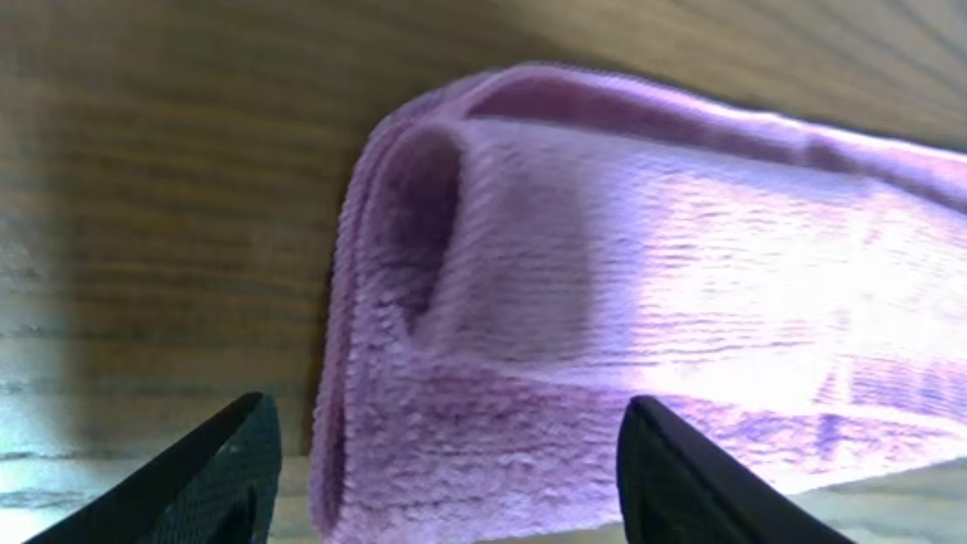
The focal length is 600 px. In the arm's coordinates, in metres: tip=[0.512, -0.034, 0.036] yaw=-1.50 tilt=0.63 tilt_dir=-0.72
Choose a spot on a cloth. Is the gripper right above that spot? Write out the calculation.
Cloth: at (620, 239)
Going straight down, the gripper lands at: (367, 371)
Gap right in the image ~ 0.056 m
Gap up in the image ~ 0.027 m
Image right, in the arm's axes = (cos(yaw), sin(yaw)) = (cos(-1.50), sin(-1.50)) = (0.071, -0.997)
Image up, in the arm's axes = (-sin(yaw), cos(yaw)) = (0.997, 0.071)
Move = gap right * image right + gap up * image up = 0.056 * (0.071, -0.997) + 0.027 * (0.997, 0.071) = (0.031, -0.054) m
Goal = tip + move = (0.512, -0.034) + (0.031, -0.054) = (0.543, -0.088) m
Length of the move = sqrt(0.031**2 + (-0.054)**2) = 0.062 m
Lined up (within 0.02 m)? 0.062 >= 0.02, so no
